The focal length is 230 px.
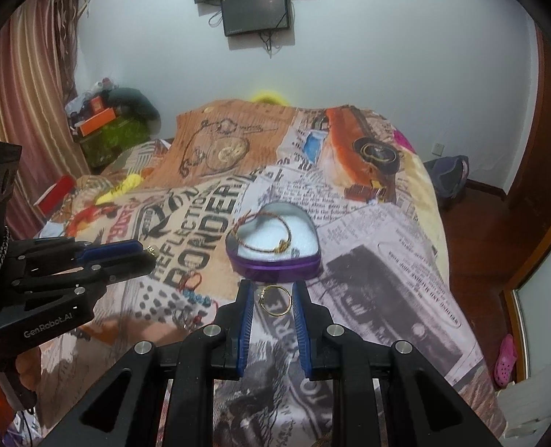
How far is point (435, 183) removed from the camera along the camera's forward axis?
41.08 inches

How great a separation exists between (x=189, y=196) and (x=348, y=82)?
122.1 centimetres

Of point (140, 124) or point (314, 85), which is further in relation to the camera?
point (140, 124)

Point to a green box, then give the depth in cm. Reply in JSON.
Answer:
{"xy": [108, 137], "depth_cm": 114.4}

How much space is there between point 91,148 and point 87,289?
1780mm

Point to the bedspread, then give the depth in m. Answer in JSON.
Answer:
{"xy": [367, 246], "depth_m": 0.242}

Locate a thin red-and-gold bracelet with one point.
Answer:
[268,234]

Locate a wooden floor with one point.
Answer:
[474, 253]

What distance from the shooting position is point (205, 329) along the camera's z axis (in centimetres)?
7.5

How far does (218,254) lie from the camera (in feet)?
0.85

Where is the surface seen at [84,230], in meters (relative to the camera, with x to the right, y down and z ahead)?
(-0.371, 0.009, 0.325)

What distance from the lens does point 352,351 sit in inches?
2.51

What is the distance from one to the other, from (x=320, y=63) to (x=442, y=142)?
3.167ft

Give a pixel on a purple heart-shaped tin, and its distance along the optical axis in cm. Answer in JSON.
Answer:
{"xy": [276, 268], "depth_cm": 21.0}

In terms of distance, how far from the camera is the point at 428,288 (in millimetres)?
177

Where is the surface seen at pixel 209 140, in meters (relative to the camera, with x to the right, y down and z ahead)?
(-0.188, -0.242, 0.604)

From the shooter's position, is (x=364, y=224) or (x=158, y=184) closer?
(x=364, y=224)

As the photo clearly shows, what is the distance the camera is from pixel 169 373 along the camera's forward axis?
0.193ft

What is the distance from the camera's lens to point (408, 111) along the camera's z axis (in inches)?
44.15

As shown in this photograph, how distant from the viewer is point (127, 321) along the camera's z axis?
180 mm

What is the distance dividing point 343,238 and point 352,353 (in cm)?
20.6

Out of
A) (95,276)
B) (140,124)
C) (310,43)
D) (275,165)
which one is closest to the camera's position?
(95,276)
